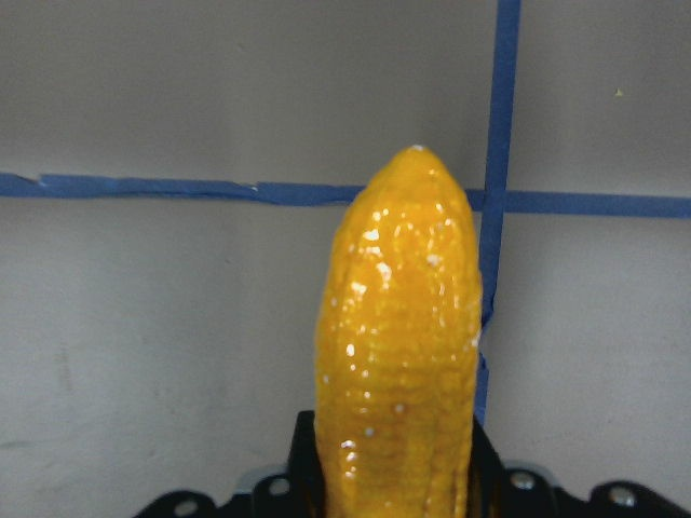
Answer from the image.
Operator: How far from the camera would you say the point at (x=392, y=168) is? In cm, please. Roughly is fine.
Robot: 13
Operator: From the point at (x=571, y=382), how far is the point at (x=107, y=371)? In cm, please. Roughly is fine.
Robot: 22
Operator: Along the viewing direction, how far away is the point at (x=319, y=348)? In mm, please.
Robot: 130
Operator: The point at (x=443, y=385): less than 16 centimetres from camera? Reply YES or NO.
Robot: YES.
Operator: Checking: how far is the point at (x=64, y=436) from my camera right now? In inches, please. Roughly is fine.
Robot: 9
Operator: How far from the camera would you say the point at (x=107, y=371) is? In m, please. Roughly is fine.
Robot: 0.23
